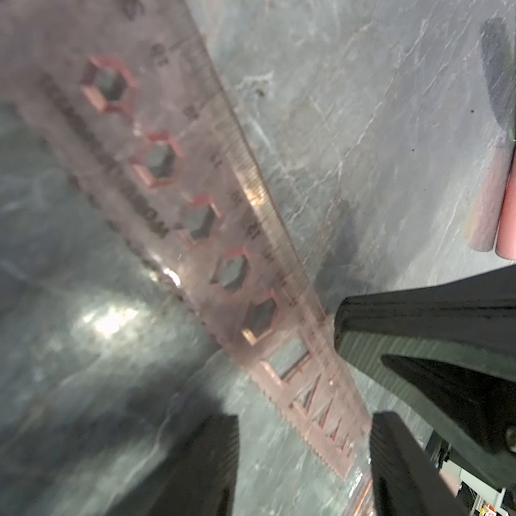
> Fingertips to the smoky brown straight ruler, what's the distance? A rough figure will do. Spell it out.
nine centimetres
